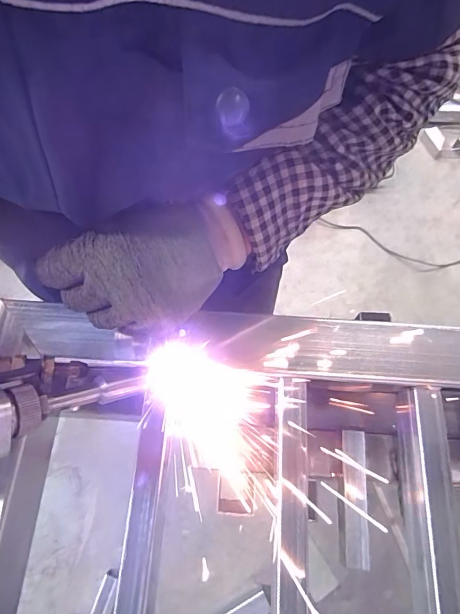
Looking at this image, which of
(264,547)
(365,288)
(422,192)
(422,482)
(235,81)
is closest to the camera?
(235,81)

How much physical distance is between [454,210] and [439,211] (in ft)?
0.19

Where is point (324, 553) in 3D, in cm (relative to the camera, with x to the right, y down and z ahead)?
(26.9, 70.1, 106.7)

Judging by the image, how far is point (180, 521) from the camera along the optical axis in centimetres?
108.6

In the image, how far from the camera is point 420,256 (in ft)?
4.55

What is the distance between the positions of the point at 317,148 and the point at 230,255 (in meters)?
0.10

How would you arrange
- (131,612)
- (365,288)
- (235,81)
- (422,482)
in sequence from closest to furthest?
(235,81)
(131,612)
(422,482)
(365,288)

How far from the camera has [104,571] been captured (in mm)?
1031

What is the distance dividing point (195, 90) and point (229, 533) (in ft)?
3.74

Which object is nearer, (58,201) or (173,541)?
(58,201)

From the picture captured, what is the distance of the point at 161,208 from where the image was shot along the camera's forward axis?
0.876 feet

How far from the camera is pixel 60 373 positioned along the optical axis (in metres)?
0.25

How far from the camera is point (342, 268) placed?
4.515ft

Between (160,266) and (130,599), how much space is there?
21.5 centimetres

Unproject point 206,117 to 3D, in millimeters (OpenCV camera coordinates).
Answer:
(-10, -80, 159)

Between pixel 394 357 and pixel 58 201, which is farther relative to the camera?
pixel 394 357

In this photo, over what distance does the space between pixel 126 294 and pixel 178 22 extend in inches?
5.85

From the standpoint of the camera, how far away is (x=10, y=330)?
0.971 feet

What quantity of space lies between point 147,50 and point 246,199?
4.53 inches

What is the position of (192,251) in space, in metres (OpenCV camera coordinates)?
(-0.025, -0.038, 0.255)

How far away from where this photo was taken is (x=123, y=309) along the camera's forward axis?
251 millimetres

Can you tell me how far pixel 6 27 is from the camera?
0.14m

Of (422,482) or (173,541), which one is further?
(173,541)
